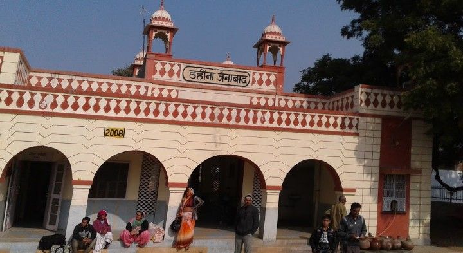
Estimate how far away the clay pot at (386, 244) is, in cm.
943.0
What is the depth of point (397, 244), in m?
9.555
